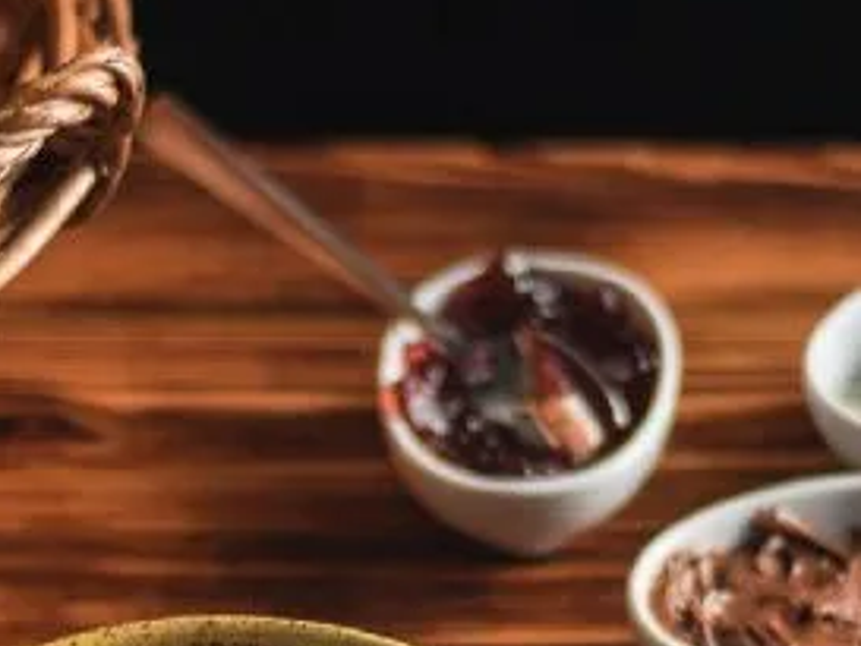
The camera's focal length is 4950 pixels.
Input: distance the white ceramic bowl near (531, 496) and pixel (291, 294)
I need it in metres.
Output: approx. 0.12 metres
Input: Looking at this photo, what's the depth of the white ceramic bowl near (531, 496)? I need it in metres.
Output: approx. 0.93 metres
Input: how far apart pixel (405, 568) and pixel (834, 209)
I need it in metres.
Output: approx. 0.16 metres
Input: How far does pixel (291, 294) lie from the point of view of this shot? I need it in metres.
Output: approx. 1.03 metres
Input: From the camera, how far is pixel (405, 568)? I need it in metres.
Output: approx. 0.95 metres
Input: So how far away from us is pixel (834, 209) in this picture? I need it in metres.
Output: approx. 1.05 metres
